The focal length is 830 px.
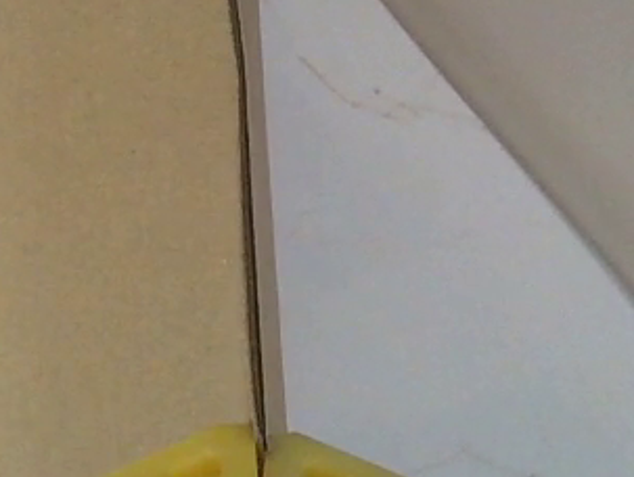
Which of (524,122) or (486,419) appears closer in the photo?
(486,419)

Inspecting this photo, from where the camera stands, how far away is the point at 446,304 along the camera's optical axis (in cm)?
38.8

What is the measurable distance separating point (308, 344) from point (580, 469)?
147 millimetres

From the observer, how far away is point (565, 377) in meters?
0.408

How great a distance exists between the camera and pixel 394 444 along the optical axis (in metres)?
0.353

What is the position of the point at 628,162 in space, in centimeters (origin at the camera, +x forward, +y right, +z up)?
(42.2, 15.5, 3.9)

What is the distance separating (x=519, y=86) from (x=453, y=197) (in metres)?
0.074

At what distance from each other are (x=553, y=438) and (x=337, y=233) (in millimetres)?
138

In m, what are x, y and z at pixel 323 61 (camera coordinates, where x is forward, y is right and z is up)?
(0.398, 0.003, 0.087)

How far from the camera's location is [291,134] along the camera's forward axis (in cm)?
37.6

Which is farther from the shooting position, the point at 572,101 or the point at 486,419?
the point at 572,101

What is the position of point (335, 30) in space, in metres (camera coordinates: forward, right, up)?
(0.408, 0.009, 0.105)

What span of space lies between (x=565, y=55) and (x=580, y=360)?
14.9 centimetres

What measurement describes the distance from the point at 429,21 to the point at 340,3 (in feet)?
0.174

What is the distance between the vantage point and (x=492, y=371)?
38.8 centimetres

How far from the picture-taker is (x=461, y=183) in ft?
1.365

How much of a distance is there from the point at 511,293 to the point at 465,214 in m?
0.044

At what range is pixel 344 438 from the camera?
0.342 m

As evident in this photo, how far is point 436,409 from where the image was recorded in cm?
36.7

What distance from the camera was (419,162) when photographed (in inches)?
16.04
